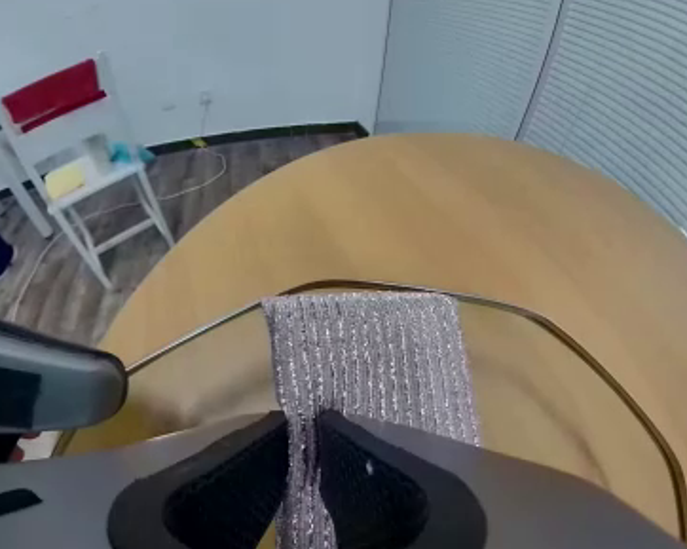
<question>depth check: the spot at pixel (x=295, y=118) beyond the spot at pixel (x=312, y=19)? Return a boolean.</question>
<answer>True</answer>
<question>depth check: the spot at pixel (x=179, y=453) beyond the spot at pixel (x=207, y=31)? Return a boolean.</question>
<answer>False</answer>
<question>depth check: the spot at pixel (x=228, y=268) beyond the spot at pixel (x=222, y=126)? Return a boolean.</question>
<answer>False</answer>
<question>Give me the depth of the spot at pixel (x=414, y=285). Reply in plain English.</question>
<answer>Close to 0.23 metres.</answer>
